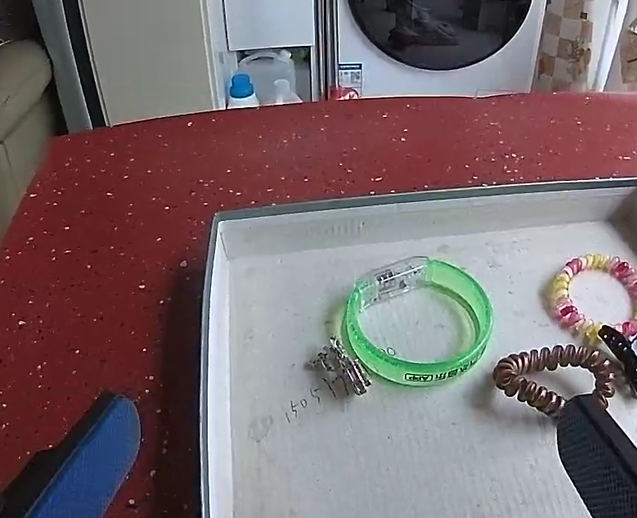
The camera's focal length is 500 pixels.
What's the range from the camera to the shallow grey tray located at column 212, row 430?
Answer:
195 mm
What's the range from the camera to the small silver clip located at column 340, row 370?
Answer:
234 mm
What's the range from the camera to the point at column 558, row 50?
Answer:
1288 mm
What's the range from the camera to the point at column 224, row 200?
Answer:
352 mm
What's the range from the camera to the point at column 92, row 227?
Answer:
340 mm
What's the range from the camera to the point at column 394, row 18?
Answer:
1180 mm
